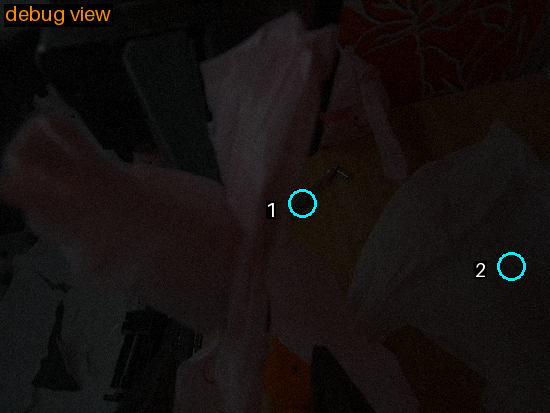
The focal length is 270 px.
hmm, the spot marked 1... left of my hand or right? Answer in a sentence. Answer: The lateral correction needed for the spot marked 1 is to the right.
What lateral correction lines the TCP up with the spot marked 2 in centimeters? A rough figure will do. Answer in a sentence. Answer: To be in line with the spot marked 2, the fingertips should slide 36 cm to the right.
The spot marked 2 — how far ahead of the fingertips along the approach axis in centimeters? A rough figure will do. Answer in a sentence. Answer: The axial distance from the jaws to the spot marked 2 is 23 cm.
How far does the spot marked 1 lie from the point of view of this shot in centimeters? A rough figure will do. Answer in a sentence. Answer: The estimated depth of the spot marked 1 from the camera is 52 cm.
